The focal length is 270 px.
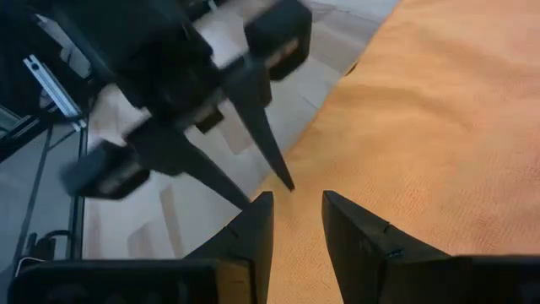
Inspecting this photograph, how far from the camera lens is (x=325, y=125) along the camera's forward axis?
0.765 ft

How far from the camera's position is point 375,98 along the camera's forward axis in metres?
0.229

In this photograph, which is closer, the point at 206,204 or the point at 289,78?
the point at 206,204

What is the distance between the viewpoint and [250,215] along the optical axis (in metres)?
0.080

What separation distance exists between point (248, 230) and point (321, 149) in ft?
0.515

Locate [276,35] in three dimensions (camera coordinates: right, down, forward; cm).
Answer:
(0.4, -7.4, 17.2)

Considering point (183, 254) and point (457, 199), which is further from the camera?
point (183, 254)

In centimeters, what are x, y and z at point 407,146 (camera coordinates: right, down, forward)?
(9.7, -0.5, 19.1)

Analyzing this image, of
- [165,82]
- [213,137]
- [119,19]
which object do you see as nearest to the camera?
[119,19]

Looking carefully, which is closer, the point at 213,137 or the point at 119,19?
the point at 119,19

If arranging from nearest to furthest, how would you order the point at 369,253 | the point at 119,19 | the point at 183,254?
the point at 369,253 → the point at 119,19 → the point at 183,254

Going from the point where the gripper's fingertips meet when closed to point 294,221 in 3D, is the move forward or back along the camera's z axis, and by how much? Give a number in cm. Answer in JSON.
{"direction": "forward", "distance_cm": 8.2}

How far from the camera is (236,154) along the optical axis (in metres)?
0.259

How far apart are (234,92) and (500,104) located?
177 mm

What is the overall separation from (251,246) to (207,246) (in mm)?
10

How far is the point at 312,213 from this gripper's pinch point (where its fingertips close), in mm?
86

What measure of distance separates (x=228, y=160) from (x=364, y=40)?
18.5cm

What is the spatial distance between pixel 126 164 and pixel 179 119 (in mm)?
47

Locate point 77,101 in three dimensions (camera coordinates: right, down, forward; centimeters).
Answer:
(-31.9, -8.5, 44.8)

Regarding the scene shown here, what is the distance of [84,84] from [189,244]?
408 mm

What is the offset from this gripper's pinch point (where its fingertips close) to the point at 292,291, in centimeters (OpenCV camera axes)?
(0.3, 6.5, 5.5)

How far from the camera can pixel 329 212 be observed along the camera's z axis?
92 millimetres

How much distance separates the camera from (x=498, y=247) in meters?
0.137

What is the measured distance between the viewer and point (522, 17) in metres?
0.217

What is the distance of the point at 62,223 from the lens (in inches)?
11.87

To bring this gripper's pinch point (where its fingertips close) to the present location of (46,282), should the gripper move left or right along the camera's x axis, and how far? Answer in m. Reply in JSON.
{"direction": "left", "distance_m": 0.039}

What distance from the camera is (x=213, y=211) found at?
8.93 inches
